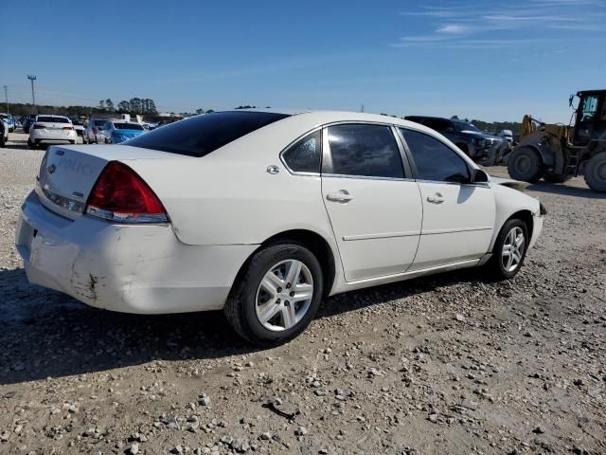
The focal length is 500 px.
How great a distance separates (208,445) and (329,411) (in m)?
0.67

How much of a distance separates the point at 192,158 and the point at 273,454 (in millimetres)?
1670

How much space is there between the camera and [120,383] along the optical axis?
9.20ft

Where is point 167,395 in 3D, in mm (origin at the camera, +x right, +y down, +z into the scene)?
(-734, 908, 2715)

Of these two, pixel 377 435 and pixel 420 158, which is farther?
pixel 420 158

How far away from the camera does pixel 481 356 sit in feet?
11.3

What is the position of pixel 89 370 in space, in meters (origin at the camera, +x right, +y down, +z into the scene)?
(-1.24, 0.83, 2.91)

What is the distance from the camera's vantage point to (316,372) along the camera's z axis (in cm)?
308

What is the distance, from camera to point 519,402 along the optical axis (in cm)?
288

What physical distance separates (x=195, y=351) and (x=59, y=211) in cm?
119

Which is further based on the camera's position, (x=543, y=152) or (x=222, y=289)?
(x=543, y=152)

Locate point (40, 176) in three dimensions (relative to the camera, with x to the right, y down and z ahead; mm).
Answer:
(-1758, -339, 3361)

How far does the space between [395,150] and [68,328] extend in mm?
2712

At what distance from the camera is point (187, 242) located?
2781 mm

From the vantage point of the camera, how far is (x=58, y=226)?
9.34 ft

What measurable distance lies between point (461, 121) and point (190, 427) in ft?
72.7

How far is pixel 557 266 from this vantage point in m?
5.91

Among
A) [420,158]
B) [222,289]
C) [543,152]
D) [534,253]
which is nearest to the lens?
[222,289]

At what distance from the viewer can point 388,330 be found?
379 centimetres

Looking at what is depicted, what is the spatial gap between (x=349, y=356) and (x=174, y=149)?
178cm

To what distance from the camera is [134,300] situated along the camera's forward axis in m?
2.73

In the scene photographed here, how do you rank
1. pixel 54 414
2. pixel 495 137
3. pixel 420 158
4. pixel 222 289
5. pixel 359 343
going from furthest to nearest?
pixel 495 137 > pixel 420 158 > pixel 359 343 > pixel 222 289 > pixel 54 414
